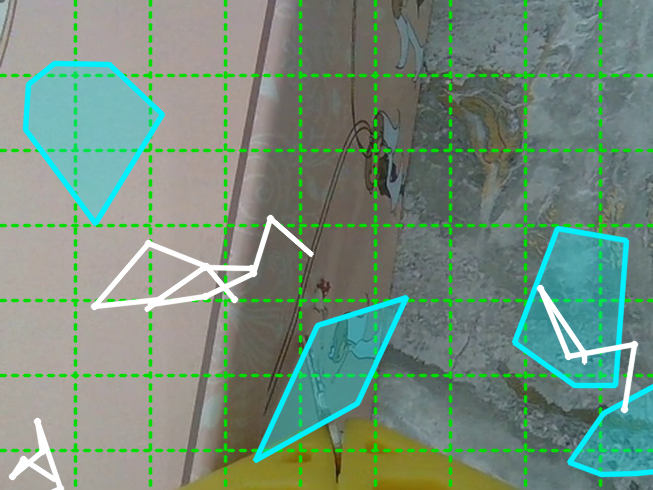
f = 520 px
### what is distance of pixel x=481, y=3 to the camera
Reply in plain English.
Maybe 16.0 cm.

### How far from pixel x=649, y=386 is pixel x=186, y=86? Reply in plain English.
It comes to 12.8 cm.

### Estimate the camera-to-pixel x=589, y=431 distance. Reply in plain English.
Somewhere near 13.2 cm.

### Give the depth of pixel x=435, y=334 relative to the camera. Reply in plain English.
I'd estimate 15.1 cm.

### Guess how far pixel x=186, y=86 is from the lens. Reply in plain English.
Somewhere near 8.8 cm.

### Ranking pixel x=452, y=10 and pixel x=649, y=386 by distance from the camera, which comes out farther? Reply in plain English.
Pixel x=452, y=10 is further.

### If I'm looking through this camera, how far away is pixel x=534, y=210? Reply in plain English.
Its depth is about 14.5 cm.

